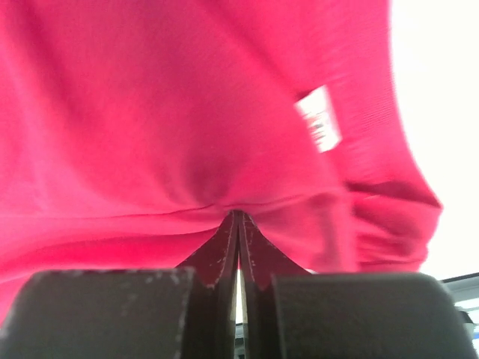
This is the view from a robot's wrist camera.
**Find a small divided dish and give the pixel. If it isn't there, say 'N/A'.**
N/A

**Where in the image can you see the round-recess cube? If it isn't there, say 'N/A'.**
N/A

